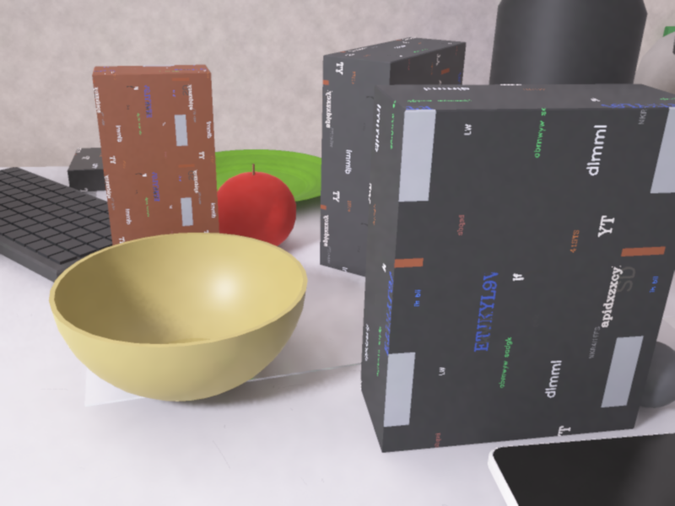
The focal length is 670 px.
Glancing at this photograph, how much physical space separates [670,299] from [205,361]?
1.334ft

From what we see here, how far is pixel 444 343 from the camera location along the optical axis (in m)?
0.359

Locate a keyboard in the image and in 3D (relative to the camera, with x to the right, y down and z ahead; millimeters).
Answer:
[49,223], at (-277, -29, 641)

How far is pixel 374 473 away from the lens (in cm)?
36.9

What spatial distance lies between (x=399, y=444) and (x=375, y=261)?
10.6 centimetres

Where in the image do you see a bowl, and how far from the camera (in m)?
(180, 309), 0.496 m

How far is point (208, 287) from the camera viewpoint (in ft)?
1.648

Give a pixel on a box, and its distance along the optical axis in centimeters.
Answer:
[157,149], 50.2 centimeters

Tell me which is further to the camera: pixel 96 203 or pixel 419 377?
pixel 96 203

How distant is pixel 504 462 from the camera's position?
0.368 meters

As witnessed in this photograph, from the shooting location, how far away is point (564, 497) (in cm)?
34.5

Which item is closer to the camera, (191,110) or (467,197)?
(467,197)

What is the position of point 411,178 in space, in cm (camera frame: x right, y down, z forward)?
(3.5, -3.5, 31.7)

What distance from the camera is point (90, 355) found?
37.1 cm

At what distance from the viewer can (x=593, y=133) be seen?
32.3cm

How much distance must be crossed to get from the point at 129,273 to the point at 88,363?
112mm

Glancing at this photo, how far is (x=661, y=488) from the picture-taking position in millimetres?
353

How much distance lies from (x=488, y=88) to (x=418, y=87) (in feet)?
0.125

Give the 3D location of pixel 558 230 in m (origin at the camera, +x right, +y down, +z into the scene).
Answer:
(0.113, -0.011, 0.342)
